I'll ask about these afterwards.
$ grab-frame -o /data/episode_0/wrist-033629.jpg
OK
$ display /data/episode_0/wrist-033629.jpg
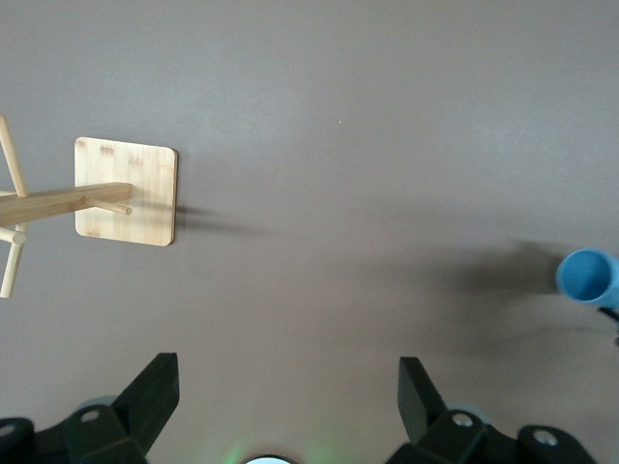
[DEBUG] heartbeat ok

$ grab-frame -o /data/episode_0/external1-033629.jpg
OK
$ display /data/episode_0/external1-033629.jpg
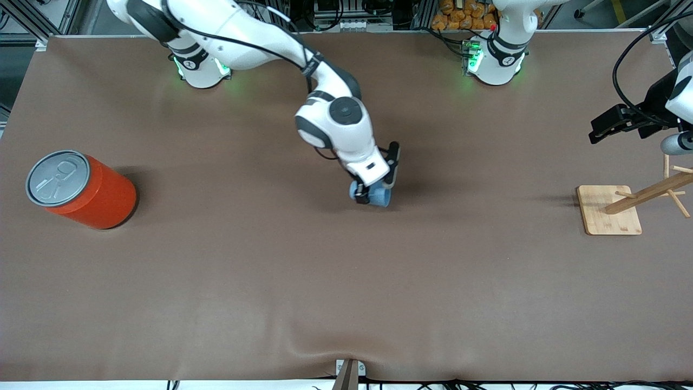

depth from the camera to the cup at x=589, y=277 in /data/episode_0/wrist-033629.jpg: 0.551 metres
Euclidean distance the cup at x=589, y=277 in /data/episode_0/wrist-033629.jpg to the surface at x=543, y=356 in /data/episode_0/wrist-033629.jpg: 0.177 metres
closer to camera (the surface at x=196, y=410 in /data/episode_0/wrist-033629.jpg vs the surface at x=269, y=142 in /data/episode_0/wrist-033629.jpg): the surface at x=269, y=142 in /data/episode_0/wrist-033629.jpg
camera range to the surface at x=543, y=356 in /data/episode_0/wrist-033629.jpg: 0.648 metres
